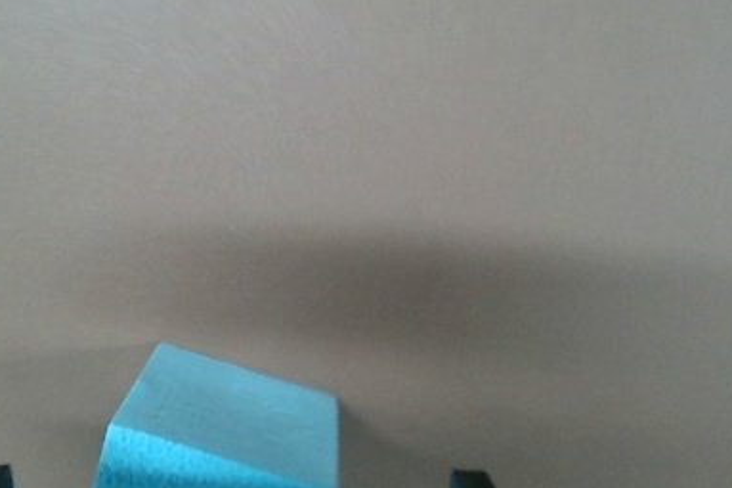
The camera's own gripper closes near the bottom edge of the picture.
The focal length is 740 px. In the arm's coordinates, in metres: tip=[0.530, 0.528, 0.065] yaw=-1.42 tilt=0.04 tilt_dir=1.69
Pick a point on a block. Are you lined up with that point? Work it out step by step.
Block: at (216, 481)
Where the gripper would land: (249, 431)
Gap right in the image ≈ -0.007 m
Gap up in the image ≈ -0.007 m
Image right, in the arm's axes = (cos(yaw), sin(yaw)) = (cos(-1.42), sin(-1.42)) = (0.150, -0.989)
Image up, in the arm's axes = (-sin(yaw), cos(yaw)) = (0.989, 0.150)
Move = gap right × image right + gap up × image up = -0.007 × (0.150, -0.989) + (-0.007) × (0.989, 0.150) = (-0.008, 0.006) m
Target = tip + move = (0.530, 0.528) + (-0.008, 0.006) = (0.522, 0.534) m
Length of the move = √((-0.008)² + 0.006²) = 0.010 m
Lined up (within 0.02 m)? 0.010 < 0.02, so yes
